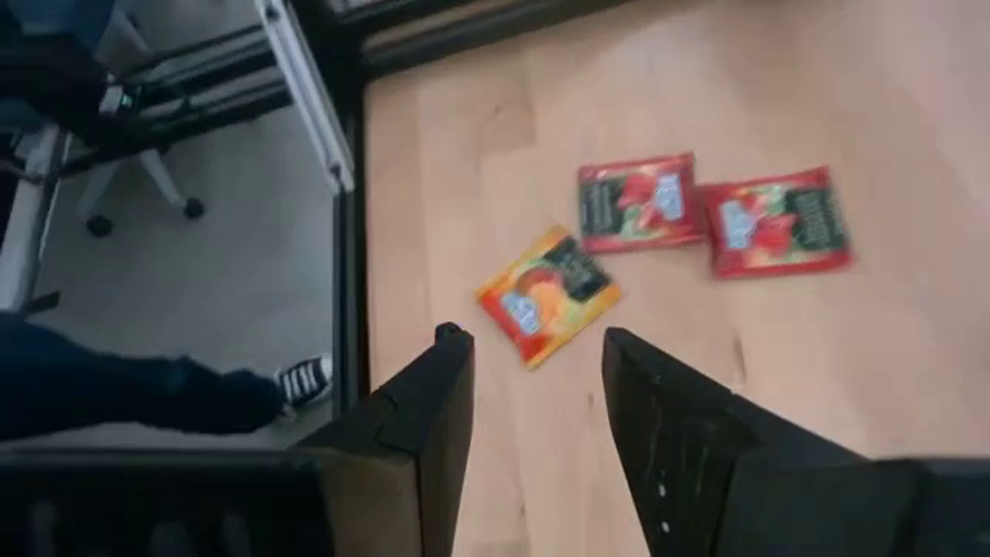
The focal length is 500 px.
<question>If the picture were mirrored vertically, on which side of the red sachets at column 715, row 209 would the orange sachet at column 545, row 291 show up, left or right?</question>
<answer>left</answer>
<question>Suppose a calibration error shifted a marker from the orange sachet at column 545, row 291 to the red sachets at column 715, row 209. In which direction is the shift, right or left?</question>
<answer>right</answer>
